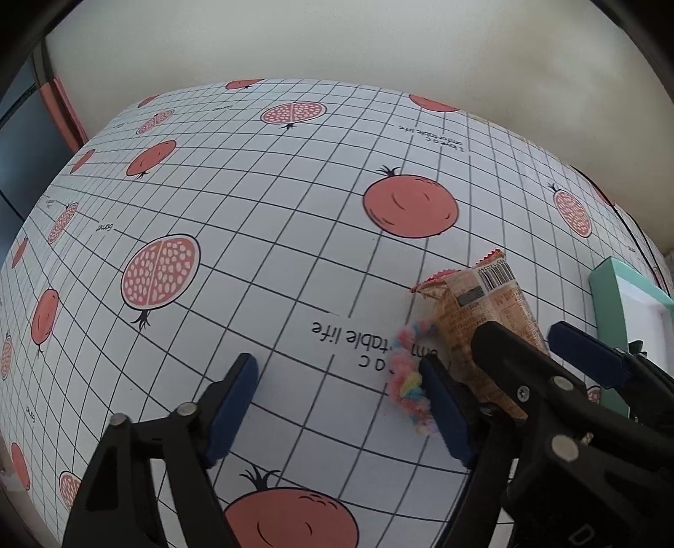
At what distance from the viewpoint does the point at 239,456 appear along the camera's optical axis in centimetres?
10.1

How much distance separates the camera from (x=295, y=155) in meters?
0.194

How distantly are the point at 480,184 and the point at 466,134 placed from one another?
93 millimetres

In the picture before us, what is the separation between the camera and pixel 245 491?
9.3cm

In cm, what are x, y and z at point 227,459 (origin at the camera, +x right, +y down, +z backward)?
(-5.4, 8.4, -10.0)

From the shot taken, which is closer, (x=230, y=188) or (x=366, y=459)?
(x=366, y=459)

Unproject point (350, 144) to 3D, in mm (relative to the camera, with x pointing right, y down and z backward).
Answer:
(12, -126, -200)

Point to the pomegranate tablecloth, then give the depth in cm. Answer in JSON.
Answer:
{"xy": [261, 252], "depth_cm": 15.1}

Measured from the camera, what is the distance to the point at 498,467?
0.153 ft

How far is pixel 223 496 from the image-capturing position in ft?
0.296

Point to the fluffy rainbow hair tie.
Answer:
(407,374)

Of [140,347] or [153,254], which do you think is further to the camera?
[153,254]

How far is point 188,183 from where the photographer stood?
18.6cm

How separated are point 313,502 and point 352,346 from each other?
0.082m

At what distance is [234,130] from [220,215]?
5.11 inches

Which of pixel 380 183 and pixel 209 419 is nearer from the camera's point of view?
pixel 209 419

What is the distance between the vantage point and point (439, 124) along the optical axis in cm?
22.7

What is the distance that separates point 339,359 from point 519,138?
0.343 meters

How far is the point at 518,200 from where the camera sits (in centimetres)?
17.6
